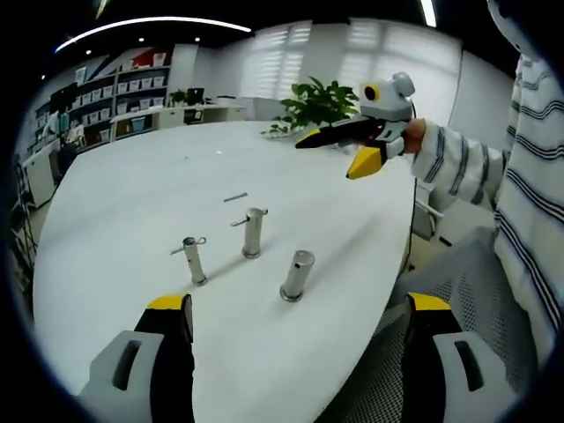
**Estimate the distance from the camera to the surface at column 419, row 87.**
Approx. 151.4cm.

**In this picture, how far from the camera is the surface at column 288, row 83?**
Approx. 261.7cm.

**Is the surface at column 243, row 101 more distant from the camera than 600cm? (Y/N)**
N.

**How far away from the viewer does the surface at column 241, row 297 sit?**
Approx. 18.6cm.

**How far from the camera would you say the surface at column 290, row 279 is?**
Approx. 17.9cm.

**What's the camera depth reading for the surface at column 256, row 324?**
Approx. 16.3cm.

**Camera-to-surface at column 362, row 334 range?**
Approx. 17.1cm.

